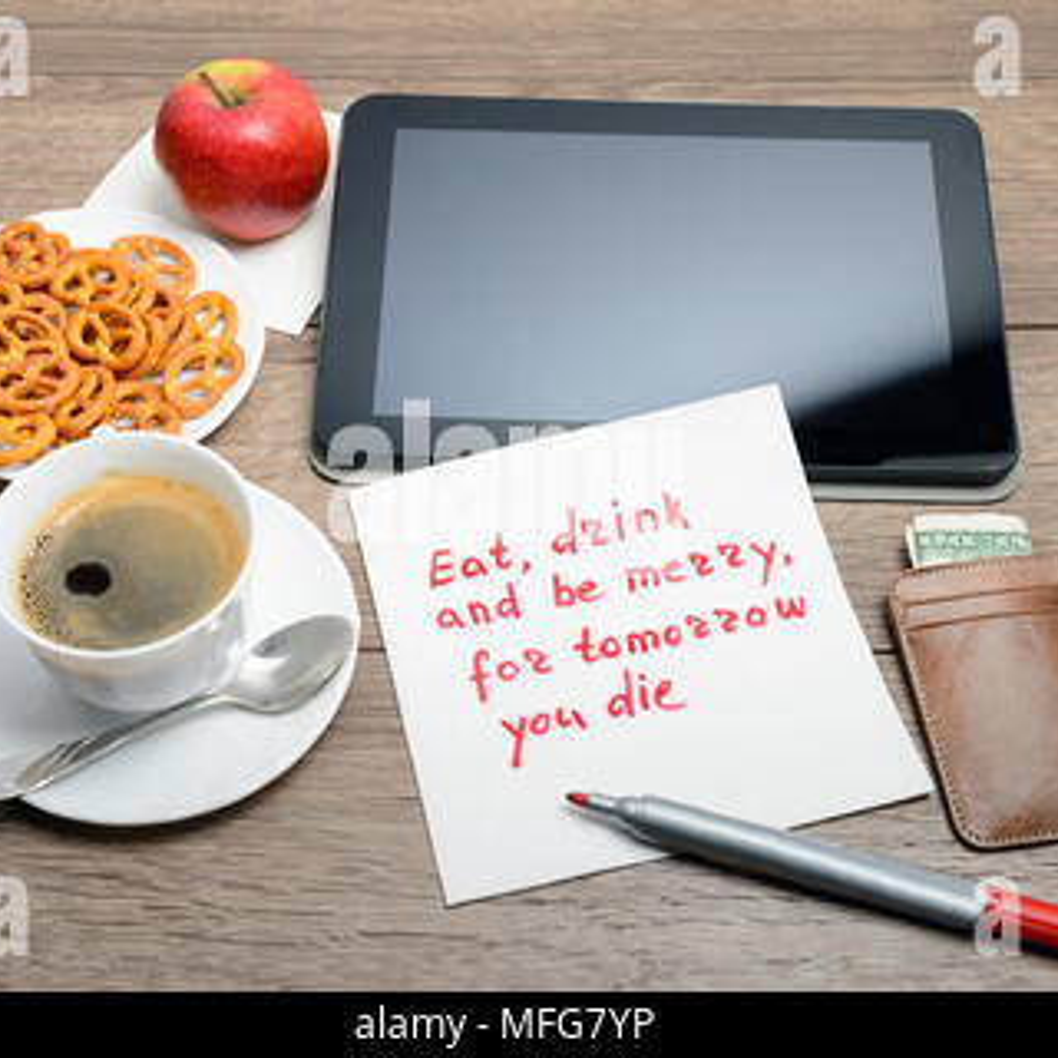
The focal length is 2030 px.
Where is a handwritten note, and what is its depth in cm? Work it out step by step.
Location: (623, 639)
Edge pixels: (385, 633), (867, 652)
Size in pixels = √((867 - 385)² + (652 - 633)²) = 482 px
Physical size ≈ 16.1 cm
Distance from the camera = focal length × physical size / size in pixels = 2030 × 16.1 / 482 = 67.8 cm
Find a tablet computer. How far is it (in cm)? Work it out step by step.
Location: (666, 282)
Edge pixels: (335, 262), (996, 302)
Size in pixels = √((996 - 335)² + (302 - 262)²) = 662 px
Physical size ≈ 24.3 cm
Distance from the camera = focal length × physical size / size in pixels = 2030 × 24.3 / 662 = 74.5 cm
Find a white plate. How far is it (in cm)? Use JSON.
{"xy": [176, 752], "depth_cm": 64.7}
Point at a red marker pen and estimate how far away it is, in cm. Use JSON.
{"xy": [841, 874], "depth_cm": 62.5}
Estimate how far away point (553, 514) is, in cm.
70.0
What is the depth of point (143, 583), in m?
0.64
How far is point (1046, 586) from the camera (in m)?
0.67
